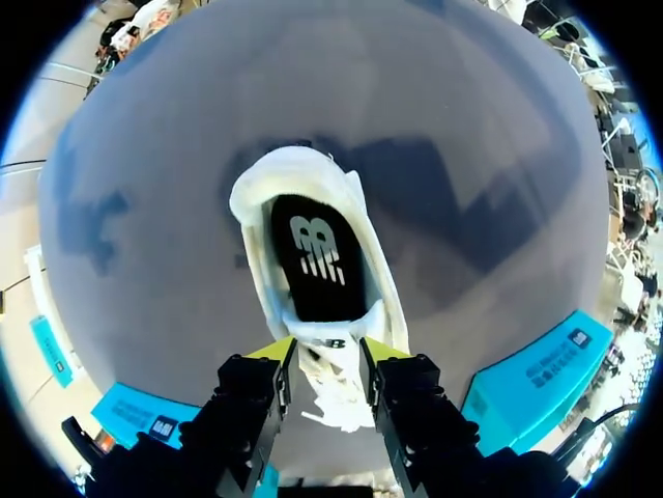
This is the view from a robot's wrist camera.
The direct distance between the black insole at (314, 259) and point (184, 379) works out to 0.30 m.
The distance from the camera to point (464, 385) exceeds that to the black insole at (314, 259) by 0.09 m.
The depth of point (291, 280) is 0.17 m.
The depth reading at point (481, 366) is 0.24 m.
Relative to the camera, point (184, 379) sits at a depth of 0.24 m.
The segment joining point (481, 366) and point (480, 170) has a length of 0.28 m.
